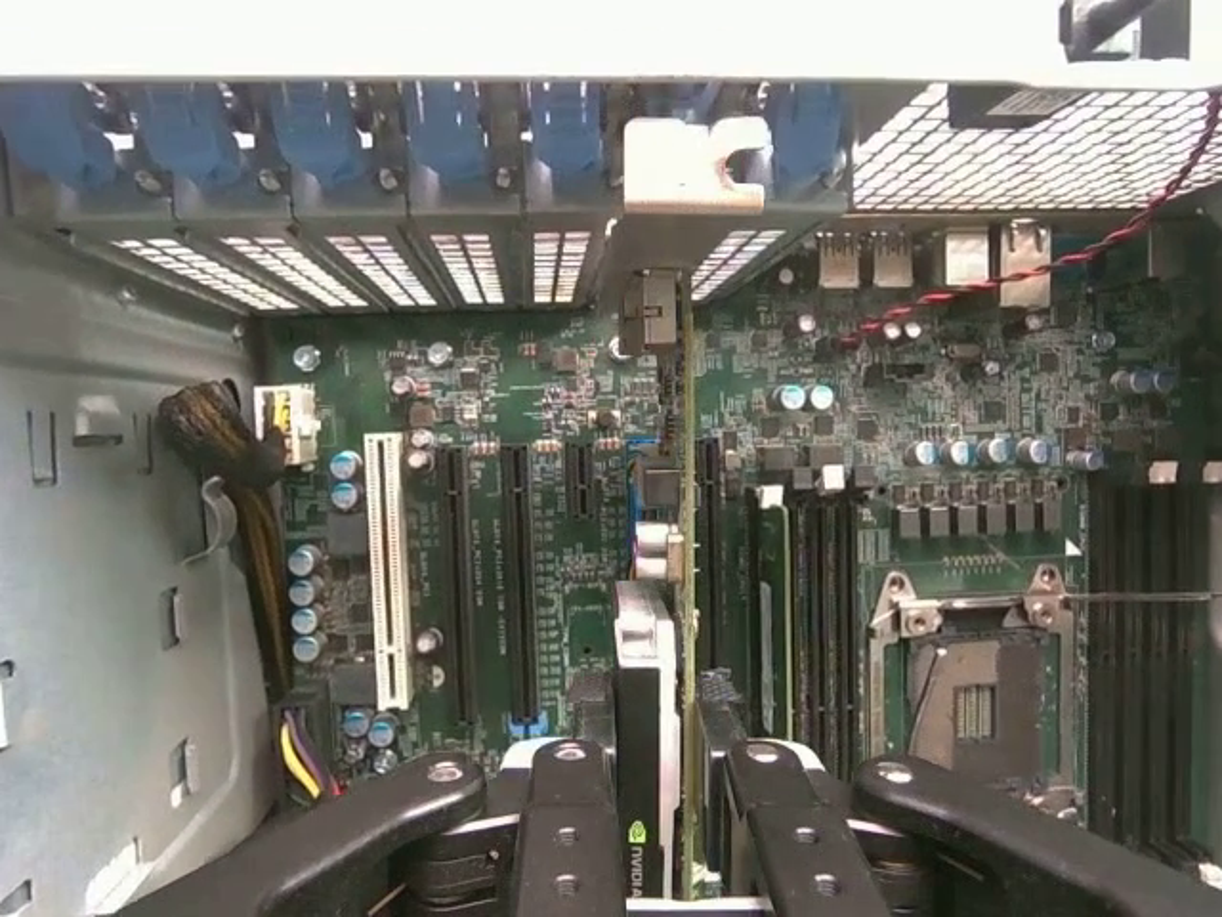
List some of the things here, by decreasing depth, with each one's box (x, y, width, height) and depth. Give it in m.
- green motherboard: [267, 252, 944, 568]; 0.258 m
- black cable bundle: [158, 382, 134, 319]; 0.170 m

